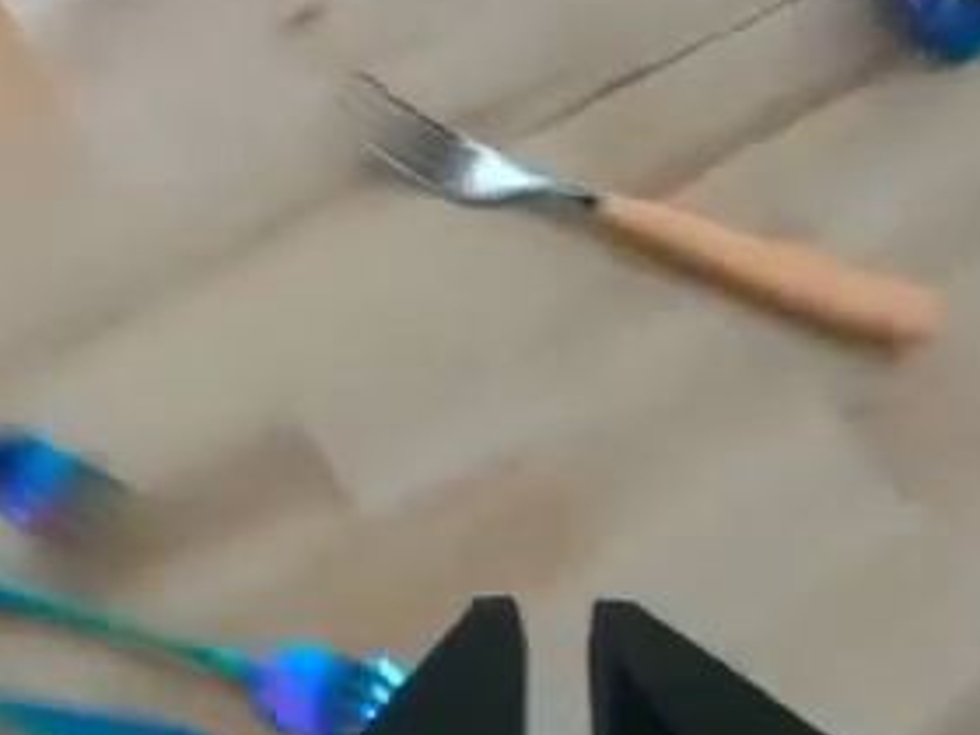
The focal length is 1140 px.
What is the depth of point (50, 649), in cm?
30.1
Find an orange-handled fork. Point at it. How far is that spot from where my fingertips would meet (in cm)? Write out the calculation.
Where the fingertips would meet: at (559, 647), depth ≈ 11.0 cm
Orange-handled fork: at (883, 309), depth ≈ 35.0 cm
Forward = object depth − fingertip depth = 35.0 − 11.0 = 24.0 cm
Right of the fingertips ≈ 12.3 cm
Down from the fingertips ≈ -6.2 cm
Total distance = √(forward² + right² + down²) = √(24.0² + 12.3² + (-6.2)²) = 27.7 cm
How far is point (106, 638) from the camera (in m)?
0.303
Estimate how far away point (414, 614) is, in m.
0.312
